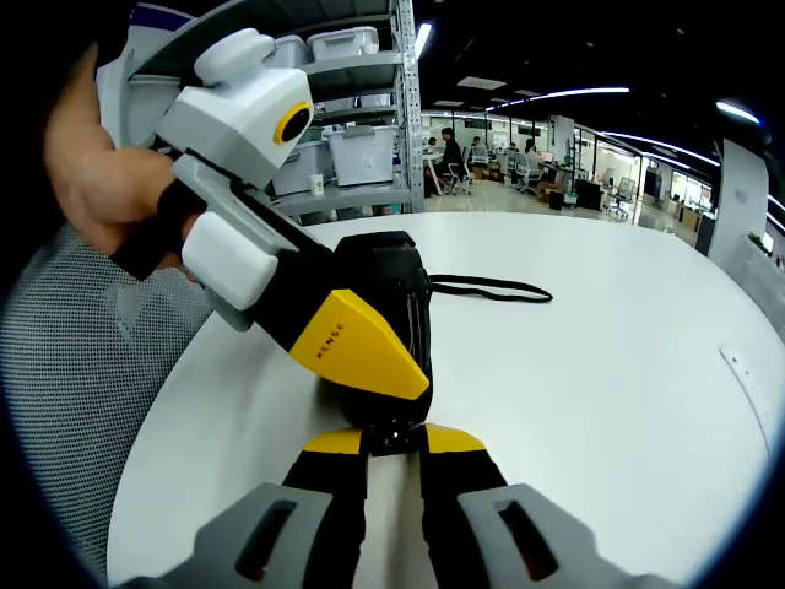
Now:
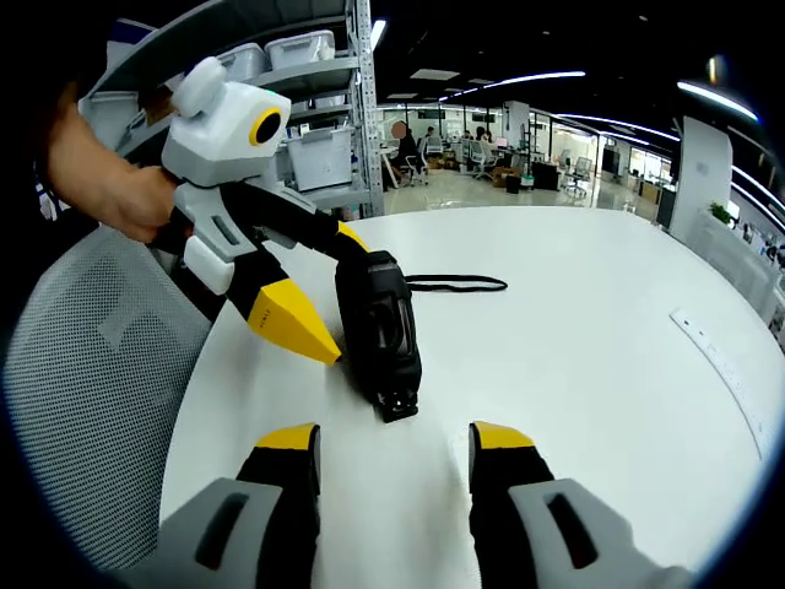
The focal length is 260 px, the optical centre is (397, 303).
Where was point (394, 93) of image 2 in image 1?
[440, 100]
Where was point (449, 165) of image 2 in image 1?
[494, 176]
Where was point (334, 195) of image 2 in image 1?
[374, 192]
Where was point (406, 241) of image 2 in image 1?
[441, 240]
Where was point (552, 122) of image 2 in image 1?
[596, 139]
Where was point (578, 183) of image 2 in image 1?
[620, 204]
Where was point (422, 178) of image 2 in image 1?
[465, 187]
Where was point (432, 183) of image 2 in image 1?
[475, 193]
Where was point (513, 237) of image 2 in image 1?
[556, 247]
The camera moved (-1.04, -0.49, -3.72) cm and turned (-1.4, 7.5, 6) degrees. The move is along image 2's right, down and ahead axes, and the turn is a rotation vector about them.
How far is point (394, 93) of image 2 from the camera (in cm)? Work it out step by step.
Match in image 1: (440, 100)
Lens distortion: too large to triangulate
Depth by eye ≈ 461.1 cm
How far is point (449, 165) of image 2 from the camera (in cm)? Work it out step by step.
Match in image 1: (494, 176)
Lens distortion: too large to triangulate
Depth by eye ≈ 529.1 cm
